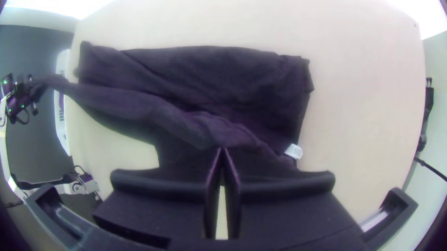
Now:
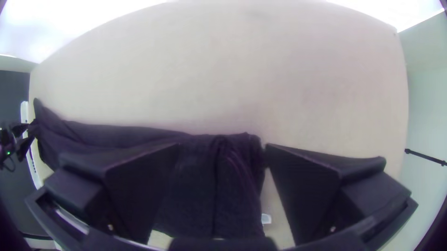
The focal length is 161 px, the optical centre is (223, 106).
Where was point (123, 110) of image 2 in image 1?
[195, 36]
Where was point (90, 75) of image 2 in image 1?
[162, 12]
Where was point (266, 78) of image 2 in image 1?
[314, 26]
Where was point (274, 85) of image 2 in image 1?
[320, 32]
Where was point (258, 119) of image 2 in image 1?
[307, 53]
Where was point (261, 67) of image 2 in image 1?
[311, 19]
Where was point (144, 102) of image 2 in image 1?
[217, 30]
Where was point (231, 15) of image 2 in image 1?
out of view
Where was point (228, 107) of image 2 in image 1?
[286, 40]
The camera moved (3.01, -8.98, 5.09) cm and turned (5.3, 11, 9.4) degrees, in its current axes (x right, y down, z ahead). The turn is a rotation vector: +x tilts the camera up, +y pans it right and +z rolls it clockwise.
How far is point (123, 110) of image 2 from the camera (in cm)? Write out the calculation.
In image 1: (195, 36)
Lens distortion: too large to triangulate
Estimated depth ≈ 19.7 cm
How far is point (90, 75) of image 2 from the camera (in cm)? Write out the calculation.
In image 1: (162, 12)
Lens distortion: too large to triangulate
Estimated depth ≈ 20.5 cm
